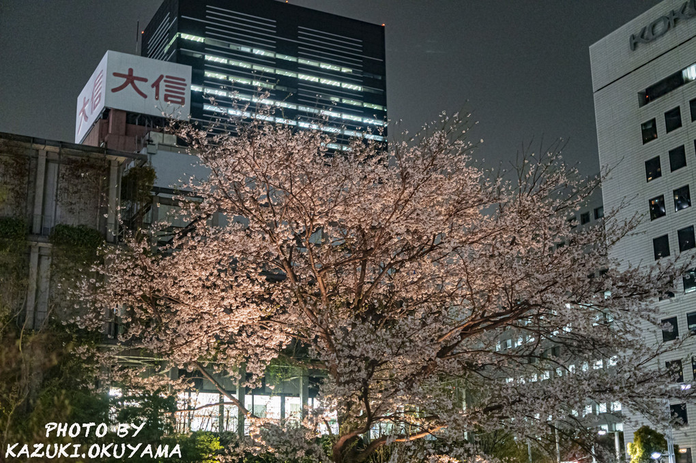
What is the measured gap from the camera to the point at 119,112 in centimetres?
5559

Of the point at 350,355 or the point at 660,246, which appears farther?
the point at 660,246

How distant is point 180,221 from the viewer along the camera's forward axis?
33406 millimetres

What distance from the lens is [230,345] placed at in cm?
1641

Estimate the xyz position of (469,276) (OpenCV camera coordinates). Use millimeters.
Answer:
(2459, 909, 14094)

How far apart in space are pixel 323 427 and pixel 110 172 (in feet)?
45.1

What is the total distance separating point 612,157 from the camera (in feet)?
173

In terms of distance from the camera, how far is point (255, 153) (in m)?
14.3

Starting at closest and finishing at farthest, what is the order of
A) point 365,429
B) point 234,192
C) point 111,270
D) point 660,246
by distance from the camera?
point 365,429 → point 234,192 → point 111,270 → point 660,246

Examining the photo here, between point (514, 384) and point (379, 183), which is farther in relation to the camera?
point (379, 183)

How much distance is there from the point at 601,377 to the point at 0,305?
63.4ft

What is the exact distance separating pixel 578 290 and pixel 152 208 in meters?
22.7

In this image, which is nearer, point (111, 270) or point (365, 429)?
point (365, 429)

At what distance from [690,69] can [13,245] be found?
4234 cm

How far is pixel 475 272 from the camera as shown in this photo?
1402 cm

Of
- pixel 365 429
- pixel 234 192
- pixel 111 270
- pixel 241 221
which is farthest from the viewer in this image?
pixel 241 221

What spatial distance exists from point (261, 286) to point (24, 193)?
13613mm

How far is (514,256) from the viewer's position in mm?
14648

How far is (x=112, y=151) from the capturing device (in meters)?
28.0

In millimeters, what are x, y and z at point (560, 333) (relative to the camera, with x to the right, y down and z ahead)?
(4437, 2122, 14570)

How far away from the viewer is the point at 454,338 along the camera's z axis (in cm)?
1406

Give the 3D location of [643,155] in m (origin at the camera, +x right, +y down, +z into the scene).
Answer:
(20.81, -5.34, 49.22)

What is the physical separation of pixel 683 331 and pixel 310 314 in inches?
1414
